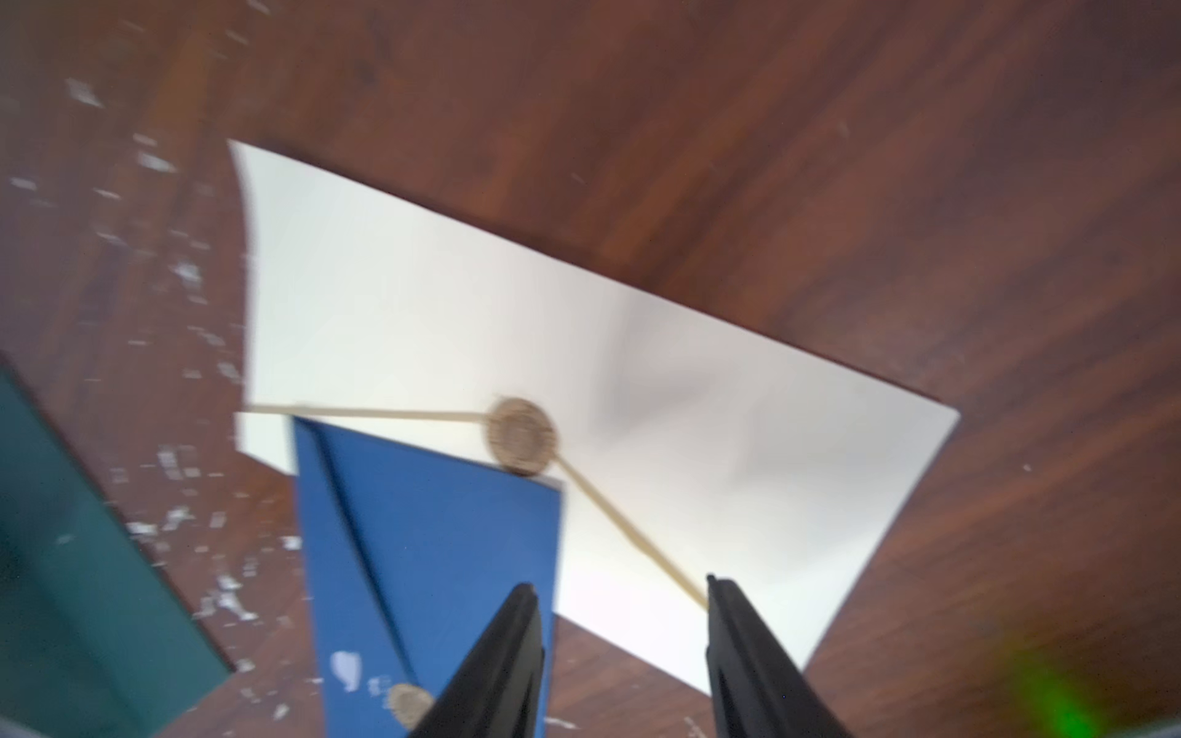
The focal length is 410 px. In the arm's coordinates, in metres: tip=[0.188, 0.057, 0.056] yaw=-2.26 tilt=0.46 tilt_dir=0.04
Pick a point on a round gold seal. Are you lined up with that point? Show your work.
Round gold seal: at (520, 435)
Spot straight below the gripper: (645, 521)
Error right in the image ~ -0.043 m
Error up in the image ~ 0.023 m
Image right, in the arm's axes = (cos(yaw), sin(yaw)) = (cos(-2.26), sin(-2.26)) = (-0.636, -0.772)
Image up, in the arm's axes = (-sin(yaw), cos(yaw)) = (0.772, -0.636)
Move = error right * image right + error up * image up = -0.043 * (-0.636, -0.772) + 0.023 * (0.772, -0.636) = (0.045, 0.019) m
Goal = tip + move = (0.188, 0.057) + (0.045, 0.019) = (0.233, 0.076) m
Distance to move = sqrt(0.045**2 + 0.019**2) = 0.049 m
Lined up (within 0.02 m)? 0.049 >= 0.02, so no
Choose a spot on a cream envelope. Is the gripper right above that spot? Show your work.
Cream envelope: at (619, 585)
Spot straight below the gripper: (645, 521)
Error right in the image ~ -0.009 m
Error up in the image ~ -0.023 m
Image right, in the arm's axes = (cos(yaw), sin(yaw)) = (cos(-2.26), sin(-2.26)) = (-0.636, -0.772)
Image up, in the arm's axes = (-sin(yaw), cos(yaw)) = (0.772, -0.636)
Move = error right * image right + error up * image up = -0.009 * (-0.636, -0.772) + (-0.023) * (0.772, -0.636) = (-0.012, 0.022) m
Goal = tip + move = (0.188, 0.057) + (-0.012, 0.022) = (0.176, 0.079) m
Distance to move = sqrt((-0.012)**2 + 0.022**2) = 0.025 m
Lined up (within 0.02 m)? 0.025 >= 0.02, so no
